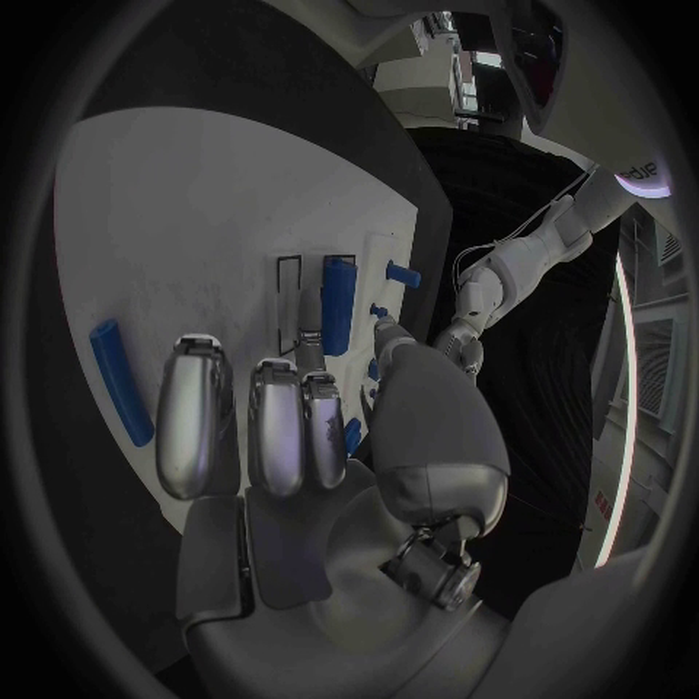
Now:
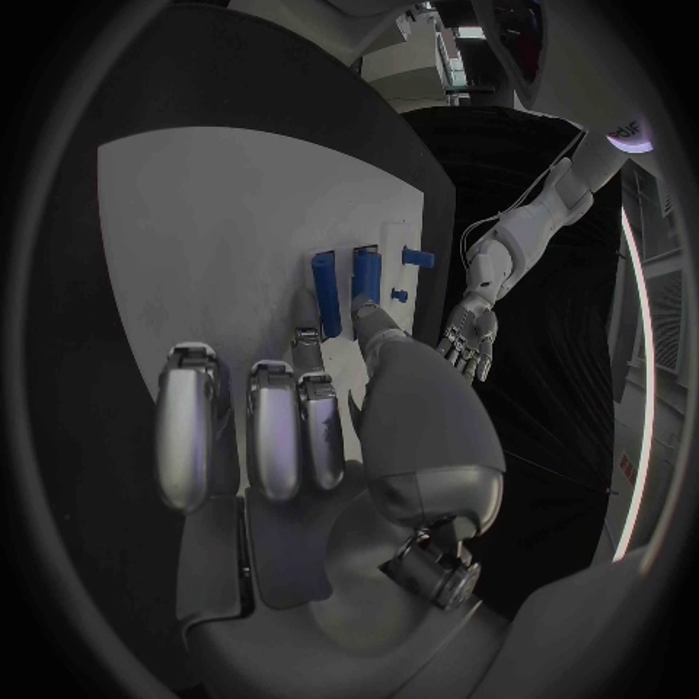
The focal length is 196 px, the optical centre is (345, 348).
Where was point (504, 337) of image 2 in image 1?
[489, 367]
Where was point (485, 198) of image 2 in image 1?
[482, 226]
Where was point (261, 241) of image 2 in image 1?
[216, 236]
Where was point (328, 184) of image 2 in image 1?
[305, 181]
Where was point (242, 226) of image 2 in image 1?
[195, 218]
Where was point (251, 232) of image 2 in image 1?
[204, 225]
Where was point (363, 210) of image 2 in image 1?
[345, 215]
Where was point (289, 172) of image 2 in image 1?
[257, 162]
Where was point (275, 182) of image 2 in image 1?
[240, 172]
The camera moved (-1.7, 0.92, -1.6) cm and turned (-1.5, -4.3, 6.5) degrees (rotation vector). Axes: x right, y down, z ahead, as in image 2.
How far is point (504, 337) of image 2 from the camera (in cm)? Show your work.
Match in image 1: (489, 367)
Lens distortion: too large to triangulate
Depth ≈ 74.9 cm
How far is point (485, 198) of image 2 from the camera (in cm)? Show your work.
Match in image 1: (482, 226)
Lens distortion: too large to triangulate
Depth ≈ 86.1 cm
